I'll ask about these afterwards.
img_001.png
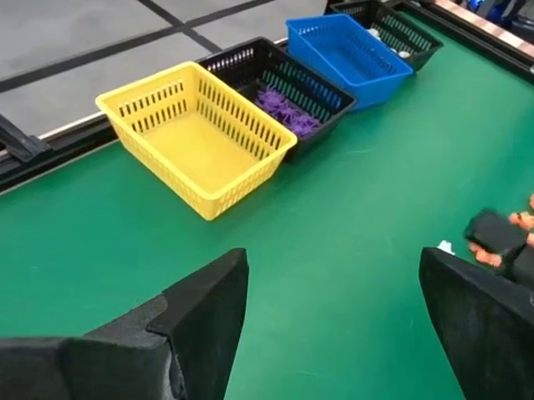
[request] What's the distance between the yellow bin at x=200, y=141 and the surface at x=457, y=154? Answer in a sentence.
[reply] The distance separating the yellow bin at x=200, y=141 and the surface at x=457, y=154 is roughly 0.329 m.
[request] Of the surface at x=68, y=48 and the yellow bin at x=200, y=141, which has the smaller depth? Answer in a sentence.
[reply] Between the yellow bin at x=200, y=141 and the surface at x=68, y=48, the nearer to the camera turns out to be the yellow bin at x=200, y=141.
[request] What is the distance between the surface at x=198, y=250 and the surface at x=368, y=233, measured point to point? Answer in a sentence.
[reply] The surface at x=198, y=250 and the surface at x=368, y=233 are 0.163 m apart.
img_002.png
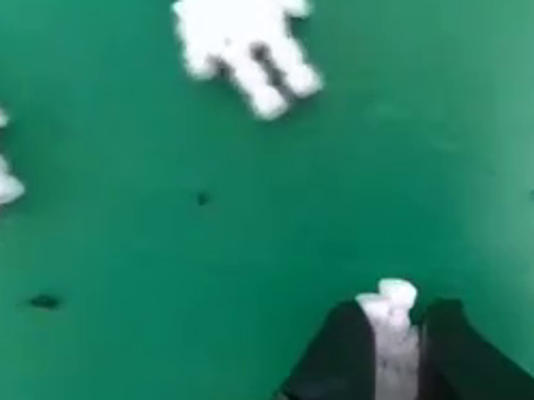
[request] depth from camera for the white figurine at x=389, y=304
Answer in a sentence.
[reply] Seen from the camera, the white figurine at x=389, y=304 lies at a depth of 0.099 m.
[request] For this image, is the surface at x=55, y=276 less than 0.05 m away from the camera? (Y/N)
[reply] N
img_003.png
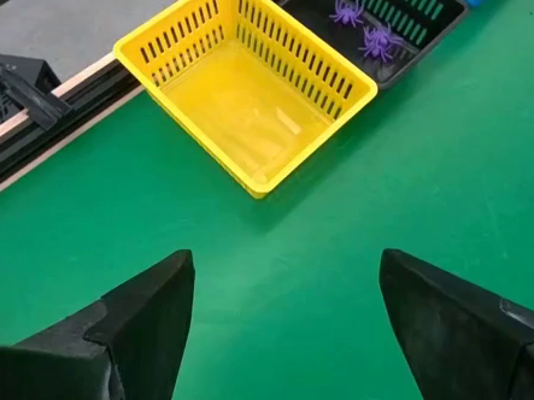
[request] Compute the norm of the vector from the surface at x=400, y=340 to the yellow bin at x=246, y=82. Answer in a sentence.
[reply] The distance separating the surface at x=400, y=340 and the yellow bin at x=246, y=82 is roughly 0.260 m.
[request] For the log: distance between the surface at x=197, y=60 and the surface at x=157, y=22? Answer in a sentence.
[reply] The straight-line distance between the surface at x=197, y=60 and the surface at x=157, y=22 is 0.054 m.
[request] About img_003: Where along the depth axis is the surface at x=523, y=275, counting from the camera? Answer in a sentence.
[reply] The camera is separated from the surface at x=523, y=275 by 0.276 m.
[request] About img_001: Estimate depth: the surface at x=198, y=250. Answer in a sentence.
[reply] The distance between the lens and the surface at x=198, y=250 is 0.312 m.
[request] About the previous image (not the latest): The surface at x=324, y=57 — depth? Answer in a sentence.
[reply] The distance between the lens and the surface at x=324, y=57 is 0.104 m.
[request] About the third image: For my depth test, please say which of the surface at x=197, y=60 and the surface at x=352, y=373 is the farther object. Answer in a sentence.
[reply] Depth comparison of the surface at x=197, y=60 and the surface at x=352, y=373: the farther is the surface at x=197, y=60.
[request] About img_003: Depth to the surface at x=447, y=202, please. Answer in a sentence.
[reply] The image puts the surface at x=447, y=202 at a depth of 0.295 m.
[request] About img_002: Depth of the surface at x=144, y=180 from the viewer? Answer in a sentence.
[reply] The estimated depth of the surface at x=144, y=180 from the camera is 0.107 m.
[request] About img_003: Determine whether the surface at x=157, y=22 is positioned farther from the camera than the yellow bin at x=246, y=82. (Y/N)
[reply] N
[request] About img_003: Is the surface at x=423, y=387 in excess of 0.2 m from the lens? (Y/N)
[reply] N
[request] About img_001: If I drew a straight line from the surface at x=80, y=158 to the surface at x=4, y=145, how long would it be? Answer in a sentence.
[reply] Between the surface at x=80, y=158 and the surface at x=4, y=145, the distance is 0.057 m.
